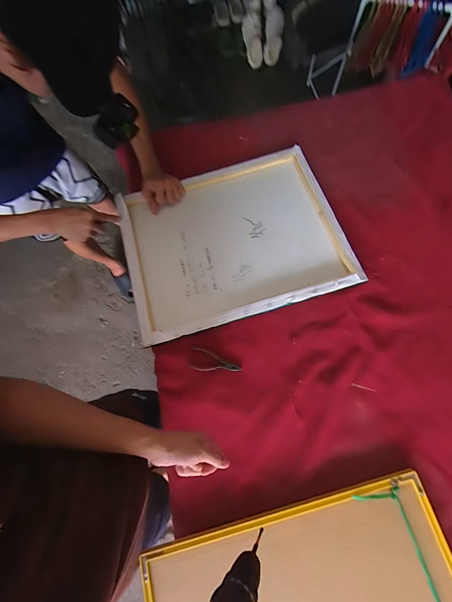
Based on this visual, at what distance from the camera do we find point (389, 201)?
2.345 ft

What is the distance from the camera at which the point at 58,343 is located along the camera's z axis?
1.40m

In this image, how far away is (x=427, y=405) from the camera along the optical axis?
1.765ft

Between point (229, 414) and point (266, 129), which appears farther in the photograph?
point (266, 129)

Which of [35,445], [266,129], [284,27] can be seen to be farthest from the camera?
[284,27]

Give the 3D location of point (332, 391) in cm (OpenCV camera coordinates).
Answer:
(21.4, 18.2, 55.2)

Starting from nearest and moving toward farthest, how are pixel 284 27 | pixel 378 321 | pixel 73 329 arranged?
pixel 378 321 → pixel 73 329 → pixel 284 27

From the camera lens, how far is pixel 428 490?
497mm

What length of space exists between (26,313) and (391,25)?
7.187ft

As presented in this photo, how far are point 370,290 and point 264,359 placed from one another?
0.941 feet

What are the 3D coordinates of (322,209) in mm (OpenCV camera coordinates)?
(231, -219, 661)

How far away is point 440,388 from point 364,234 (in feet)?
1.23

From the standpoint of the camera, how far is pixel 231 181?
729mm

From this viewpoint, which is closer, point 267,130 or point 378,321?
point 378,321

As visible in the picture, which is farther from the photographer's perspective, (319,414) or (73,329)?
(73,329)

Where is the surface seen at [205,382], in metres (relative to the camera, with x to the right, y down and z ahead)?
(-0.042, 0.170, 0.576)

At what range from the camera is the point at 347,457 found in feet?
1.70

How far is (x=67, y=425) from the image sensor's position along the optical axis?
395 mm

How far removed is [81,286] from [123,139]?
1107mm

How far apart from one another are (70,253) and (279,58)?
6.755 ft

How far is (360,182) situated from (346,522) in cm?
75.6

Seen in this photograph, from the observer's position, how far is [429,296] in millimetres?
613

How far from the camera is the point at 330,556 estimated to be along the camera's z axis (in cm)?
46.7
